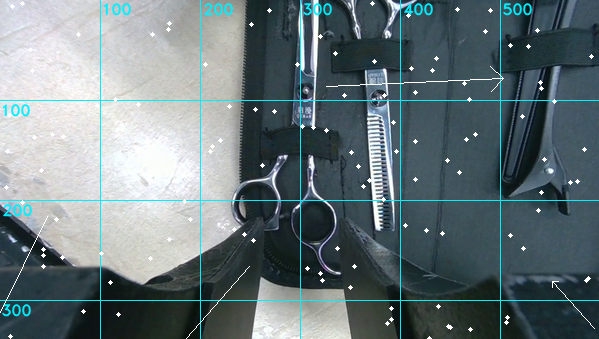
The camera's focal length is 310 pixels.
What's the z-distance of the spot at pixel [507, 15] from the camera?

Depth: 151mm.

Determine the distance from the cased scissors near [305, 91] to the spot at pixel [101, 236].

~139mm

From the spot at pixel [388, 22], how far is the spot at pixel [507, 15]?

I'd say 58mm.

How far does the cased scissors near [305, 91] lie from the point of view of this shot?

Roughly 158mm from the viewpoint.

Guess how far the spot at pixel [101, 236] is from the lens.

Its depth is about 171mm.

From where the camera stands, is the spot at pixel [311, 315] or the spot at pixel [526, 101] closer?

The closer one is the spot at pixel [526, 101].

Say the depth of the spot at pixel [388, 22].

Looks like 158mm.

